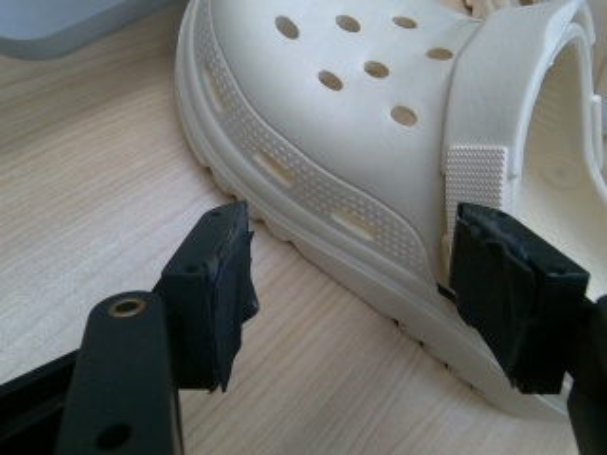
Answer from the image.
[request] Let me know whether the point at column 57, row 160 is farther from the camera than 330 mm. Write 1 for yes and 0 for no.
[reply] 0
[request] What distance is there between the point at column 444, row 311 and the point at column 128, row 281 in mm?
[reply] 121 mm
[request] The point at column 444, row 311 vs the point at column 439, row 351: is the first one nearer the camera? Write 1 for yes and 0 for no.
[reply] 1
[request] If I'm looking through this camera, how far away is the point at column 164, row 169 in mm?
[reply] 177 mm
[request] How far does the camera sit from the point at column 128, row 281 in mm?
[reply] 159 mm
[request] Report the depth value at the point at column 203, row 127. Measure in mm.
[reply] 164 mm
